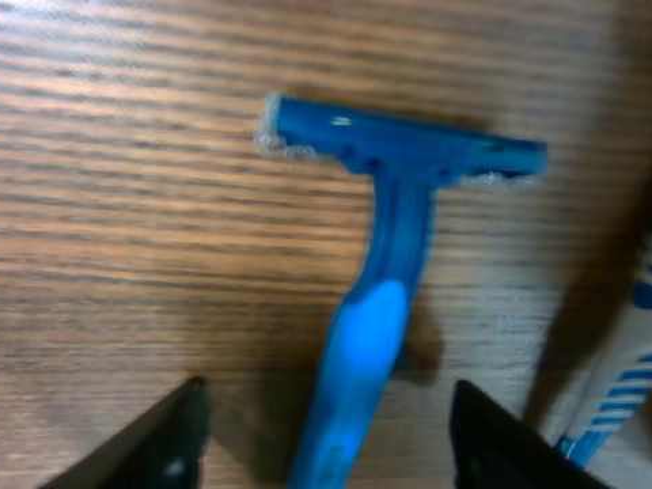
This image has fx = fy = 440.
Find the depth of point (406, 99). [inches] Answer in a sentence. The distance between the lens and point (406, 99) is 2.8 inches.
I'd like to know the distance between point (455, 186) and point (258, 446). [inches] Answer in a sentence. The real-world distance between point (455, 186) and point (258, 446) is approximately 3.1 inches.
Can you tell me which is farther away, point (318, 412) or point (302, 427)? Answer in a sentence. As for point (318, 412) and point (302, 427), the farther away is point (302, 427).
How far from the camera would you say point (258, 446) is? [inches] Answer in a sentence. The camera is separated from point (258, 446) by 4.3 inches.
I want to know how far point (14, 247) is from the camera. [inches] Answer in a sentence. From the look of it, point (14, 247) is 3.1 inches from the camera.
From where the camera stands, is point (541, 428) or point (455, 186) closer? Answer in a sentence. Looking at point (541, 428) and point (455, 186), the camera sits closer to point (455, 186).
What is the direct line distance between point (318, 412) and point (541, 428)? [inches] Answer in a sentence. The 3D distance between point (318, 412) and point (541, 428) comes to 2.7 inches.
